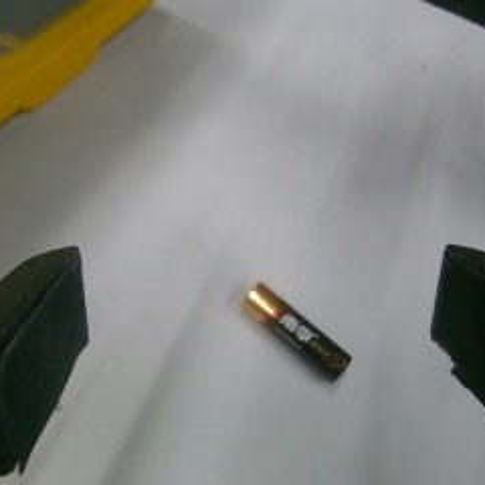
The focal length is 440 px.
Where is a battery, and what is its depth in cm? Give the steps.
Position in the image: (318, 350)
Edge pixels: (249, 291), (343, 371)
Size in pixels = sqrt((343 - 249)**2 + (371 - 291)**2) = 123 px
Actual size ~ 4.9 cm
Depth = focal length * actual size / size in pixels = 440 * 4.9 / 123 = 17.5 cm
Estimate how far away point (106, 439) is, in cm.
16.0
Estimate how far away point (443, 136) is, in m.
0.270
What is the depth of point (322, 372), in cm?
18.5
